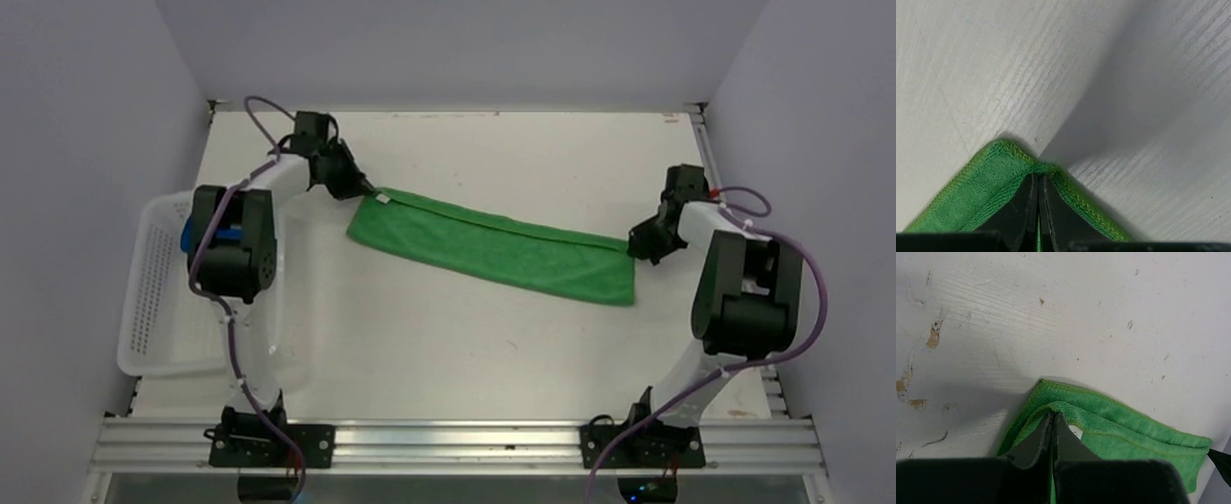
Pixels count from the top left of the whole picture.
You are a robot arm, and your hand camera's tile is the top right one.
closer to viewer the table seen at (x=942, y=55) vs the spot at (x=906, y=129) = table seen at (x=942, y=55)
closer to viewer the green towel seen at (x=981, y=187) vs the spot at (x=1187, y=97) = spot at (x=1187, y=97)
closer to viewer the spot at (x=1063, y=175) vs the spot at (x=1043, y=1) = spot at (x=1043, y=1)
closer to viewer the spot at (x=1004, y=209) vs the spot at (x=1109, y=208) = spot at (x=1004, y=209)
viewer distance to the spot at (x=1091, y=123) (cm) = 13.2
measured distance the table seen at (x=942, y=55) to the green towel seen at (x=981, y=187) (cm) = 7.2
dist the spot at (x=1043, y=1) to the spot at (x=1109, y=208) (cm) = 10.1
